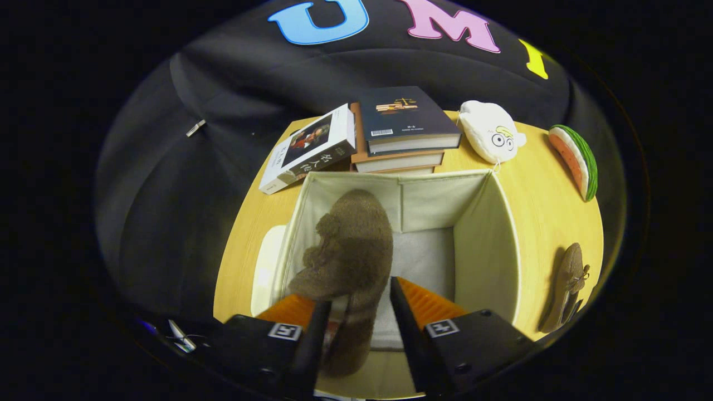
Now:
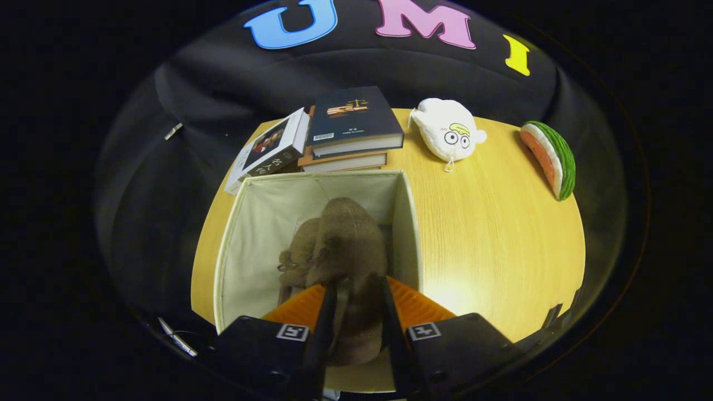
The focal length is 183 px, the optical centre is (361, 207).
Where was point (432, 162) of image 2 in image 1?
[479, 164]
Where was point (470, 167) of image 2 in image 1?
[513, 169]
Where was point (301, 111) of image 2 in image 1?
[345, 107]
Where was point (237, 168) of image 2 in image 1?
[273, 165]
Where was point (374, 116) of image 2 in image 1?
[426, 115]
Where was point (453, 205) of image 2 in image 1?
hidden
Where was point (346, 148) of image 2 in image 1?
[405, 146]
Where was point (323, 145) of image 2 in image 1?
[382, 141]
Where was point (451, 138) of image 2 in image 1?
[498, 140]
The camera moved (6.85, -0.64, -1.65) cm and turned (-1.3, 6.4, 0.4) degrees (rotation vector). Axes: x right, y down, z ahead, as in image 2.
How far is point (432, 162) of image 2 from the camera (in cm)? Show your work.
In image 1: (479, 164)
Lens distortion: too large to triangulate
Estimated depth: about 39.6 cm
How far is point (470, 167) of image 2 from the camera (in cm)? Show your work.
In image 1: (513, 169)
Lens distortion: too large to triangulate
Estimated depth: about 37.7 cm
